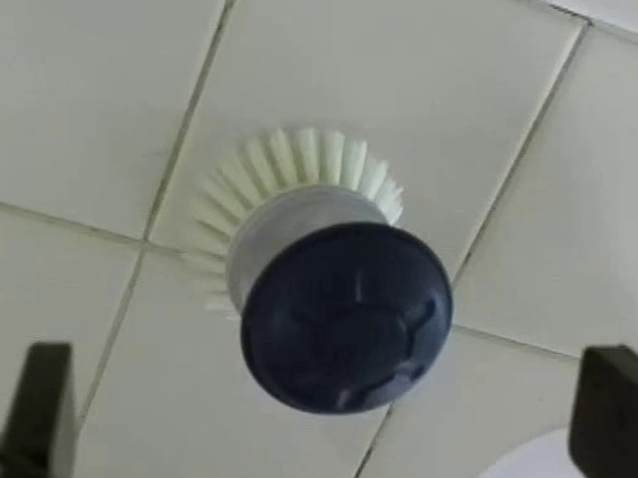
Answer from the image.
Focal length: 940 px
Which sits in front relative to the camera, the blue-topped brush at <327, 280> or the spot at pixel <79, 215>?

The blue-topped brush at <327, 280>

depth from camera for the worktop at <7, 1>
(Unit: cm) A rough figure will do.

26 cm

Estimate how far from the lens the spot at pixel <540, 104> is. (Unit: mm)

322 mm

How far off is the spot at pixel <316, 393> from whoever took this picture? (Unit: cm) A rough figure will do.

25 cm

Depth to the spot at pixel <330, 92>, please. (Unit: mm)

301 mm

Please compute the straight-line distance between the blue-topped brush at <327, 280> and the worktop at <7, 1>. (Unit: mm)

123 mm

